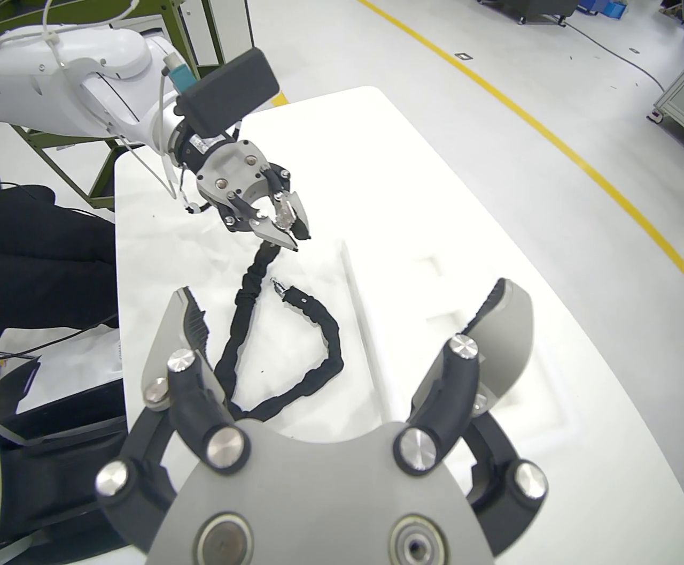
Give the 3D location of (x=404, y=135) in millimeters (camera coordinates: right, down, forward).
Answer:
(150, -285, 508)

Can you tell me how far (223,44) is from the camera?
1.43m

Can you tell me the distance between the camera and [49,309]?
1.645ft

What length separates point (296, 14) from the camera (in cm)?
231.0

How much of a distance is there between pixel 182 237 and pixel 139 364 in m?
0.20

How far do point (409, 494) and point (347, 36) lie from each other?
2912 mm

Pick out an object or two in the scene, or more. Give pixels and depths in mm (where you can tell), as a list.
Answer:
- metal pin [278,287]: 364 mm
- chain [320,370]

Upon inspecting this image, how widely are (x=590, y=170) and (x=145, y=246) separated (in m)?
2.17

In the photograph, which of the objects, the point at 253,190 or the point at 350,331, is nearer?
the point at 253,190

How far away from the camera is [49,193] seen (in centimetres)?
61.8

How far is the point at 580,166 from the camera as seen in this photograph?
1.39 m

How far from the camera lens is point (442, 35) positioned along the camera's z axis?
2.12 m

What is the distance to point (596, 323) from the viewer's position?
0.96 m

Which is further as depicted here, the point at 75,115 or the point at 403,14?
the point at 403,14

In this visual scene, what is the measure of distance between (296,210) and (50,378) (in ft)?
2.33

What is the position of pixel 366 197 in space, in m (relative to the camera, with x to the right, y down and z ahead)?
(0.061, -0.134, 0.441)

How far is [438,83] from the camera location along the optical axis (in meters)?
1.74

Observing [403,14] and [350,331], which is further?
[403,14]
